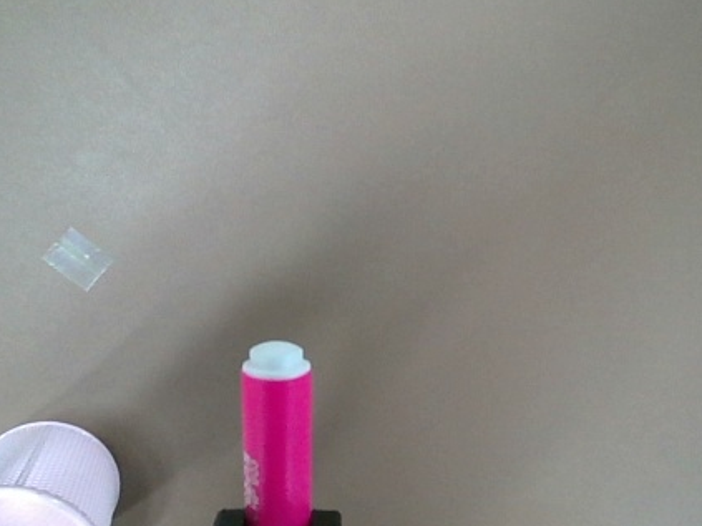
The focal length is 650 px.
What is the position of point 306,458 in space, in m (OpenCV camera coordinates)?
(-0.010, 0.045, 0.145)

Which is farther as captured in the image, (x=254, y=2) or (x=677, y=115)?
(x=677, y=115)

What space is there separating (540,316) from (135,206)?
0.261m

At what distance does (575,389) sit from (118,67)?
34.7 centimetres

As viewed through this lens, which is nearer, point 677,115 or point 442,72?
point 442,72

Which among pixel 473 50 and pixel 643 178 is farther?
pixel 643 178

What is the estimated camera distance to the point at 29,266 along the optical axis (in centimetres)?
34.3

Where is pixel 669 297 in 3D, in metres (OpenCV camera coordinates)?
(0.217, 0.024, 0.447)

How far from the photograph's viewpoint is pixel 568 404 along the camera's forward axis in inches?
17.19

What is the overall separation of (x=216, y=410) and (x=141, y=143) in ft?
0.523

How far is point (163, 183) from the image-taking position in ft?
1.170

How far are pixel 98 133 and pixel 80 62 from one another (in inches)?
1.48

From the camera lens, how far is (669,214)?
44.0 cm

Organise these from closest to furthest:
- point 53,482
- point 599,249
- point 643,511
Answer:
point 53,482
point 599,249
point 643,511

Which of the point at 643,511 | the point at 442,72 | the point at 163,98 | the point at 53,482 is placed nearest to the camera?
the point at 53,482

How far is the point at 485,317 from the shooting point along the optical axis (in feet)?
1.360

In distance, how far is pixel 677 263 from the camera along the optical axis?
0.446 metres

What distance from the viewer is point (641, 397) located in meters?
0.451

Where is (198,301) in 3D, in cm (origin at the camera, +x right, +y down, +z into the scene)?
(-8.9, 2.2, 36.8)

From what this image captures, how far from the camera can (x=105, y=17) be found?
1.119ft

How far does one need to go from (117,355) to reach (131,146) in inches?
4.64

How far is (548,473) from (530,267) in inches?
5.67

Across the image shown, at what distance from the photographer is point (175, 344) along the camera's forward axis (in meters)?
0.367
